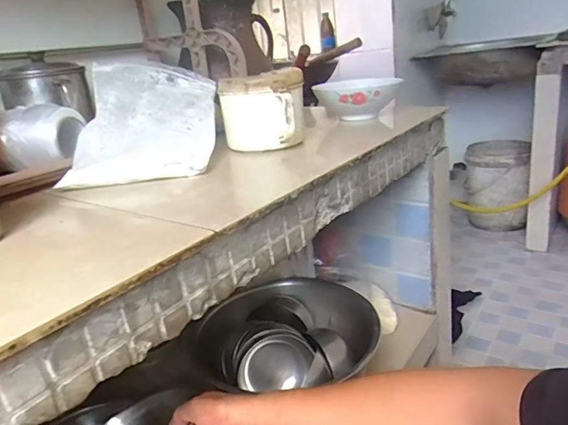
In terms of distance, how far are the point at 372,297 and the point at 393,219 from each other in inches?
6.11

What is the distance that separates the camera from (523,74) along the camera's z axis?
175.8cm

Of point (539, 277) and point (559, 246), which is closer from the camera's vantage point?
point (539, 277)

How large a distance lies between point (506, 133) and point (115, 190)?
195.8 cm

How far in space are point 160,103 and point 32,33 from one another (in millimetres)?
291

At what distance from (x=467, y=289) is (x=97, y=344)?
1549mm

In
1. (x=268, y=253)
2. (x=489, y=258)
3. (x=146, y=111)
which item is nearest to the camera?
(x=268, y=253)

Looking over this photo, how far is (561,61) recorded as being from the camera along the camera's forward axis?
1561 mm

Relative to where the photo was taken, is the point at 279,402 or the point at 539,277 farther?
the point at 539,277

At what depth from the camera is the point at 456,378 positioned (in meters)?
0.384

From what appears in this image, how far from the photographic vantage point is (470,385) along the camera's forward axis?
1.226 feet

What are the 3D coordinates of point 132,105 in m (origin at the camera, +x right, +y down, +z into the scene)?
(-0.208, -0.146, 0.613)

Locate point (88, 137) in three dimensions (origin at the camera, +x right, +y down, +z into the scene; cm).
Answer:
(-24.5, -9.5, 56.0)

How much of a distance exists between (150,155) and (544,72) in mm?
1602

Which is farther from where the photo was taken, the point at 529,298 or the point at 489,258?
the point at 489,258

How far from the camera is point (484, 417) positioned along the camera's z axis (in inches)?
14.16

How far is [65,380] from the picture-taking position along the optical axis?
0.278 metres

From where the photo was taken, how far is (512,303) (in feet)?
4.988

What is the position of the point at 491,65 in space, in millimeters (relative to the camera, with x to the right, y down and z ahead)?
(827, -587, 1780)

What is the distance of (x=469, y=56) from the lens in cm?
179.2

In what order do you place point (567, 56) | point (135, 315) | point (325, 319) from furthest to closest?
point (567, 56)
point (325, 319)
point (135, 315)

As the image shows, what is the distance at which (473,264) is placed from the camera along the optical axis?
5.762ft

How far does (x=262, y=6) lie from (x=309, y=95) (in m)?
1.338
